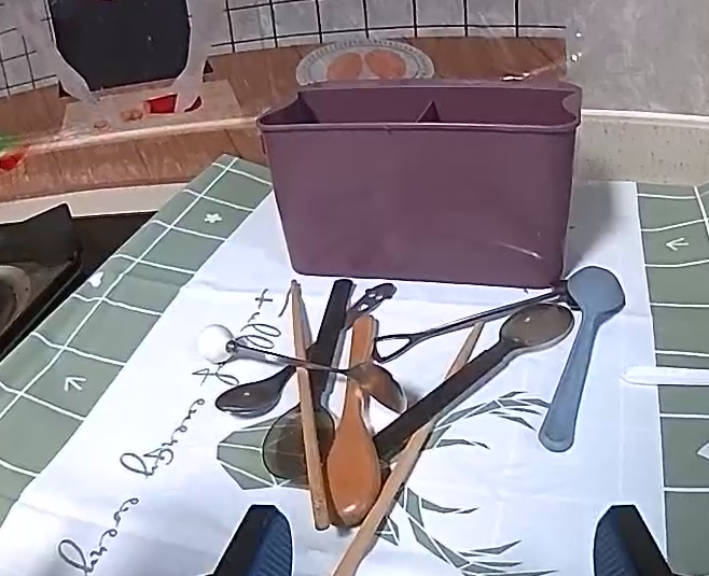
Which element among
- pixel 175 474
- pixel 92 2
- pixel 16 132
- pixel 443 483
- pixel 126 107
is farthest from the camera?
pixel 16 132

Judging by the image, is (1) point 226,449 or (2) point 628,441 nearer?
(2) point 628,441

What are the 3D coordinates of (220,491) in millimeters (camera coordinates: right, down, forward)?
(-63, 91, 290)

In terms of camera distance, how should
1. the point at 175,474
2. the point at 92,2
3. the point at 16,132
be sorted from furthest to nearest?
the point at 16,132 > the point at 92,2 > the point at 175,474

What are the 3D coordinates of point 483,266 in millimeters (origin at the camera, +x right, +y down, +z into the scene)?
(77, -13, 396)

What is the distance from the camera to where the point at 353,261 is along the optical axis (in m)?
0.423

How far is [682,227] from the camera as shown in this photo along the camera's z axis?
0.427m

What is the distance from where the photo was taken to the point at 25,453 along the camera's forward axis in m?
0.323

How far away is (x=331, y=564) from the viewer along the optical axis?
247 millimetres

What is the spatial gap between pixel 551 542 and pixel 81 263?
1.325ft

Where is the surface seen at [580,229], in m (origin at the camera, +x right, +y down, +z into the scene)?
(0.158, -0.043, 0.449)

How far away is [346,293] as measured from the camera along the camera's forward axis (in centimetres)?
40.8

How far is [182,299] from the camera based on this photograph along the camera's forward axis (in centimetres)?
43.3

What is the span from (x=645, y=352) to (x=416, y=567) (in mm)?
175

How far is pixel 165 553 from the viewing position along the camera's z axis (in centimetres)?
26.1

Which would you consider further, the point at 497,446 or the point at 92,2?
the point at 92,2

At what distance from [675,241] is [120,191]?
0.513m

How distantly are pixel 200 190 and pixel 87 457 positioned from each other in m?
0.287

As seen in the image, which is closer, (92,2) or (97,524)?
(97,524)

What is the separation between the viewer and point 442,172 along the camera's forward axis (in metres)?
0.369

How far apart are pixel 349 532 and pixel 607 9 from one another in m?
0.425

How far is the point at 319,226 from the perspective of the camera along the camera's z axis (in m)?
0.416

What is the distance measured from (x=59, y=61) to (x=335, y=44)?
29.5 centimetres
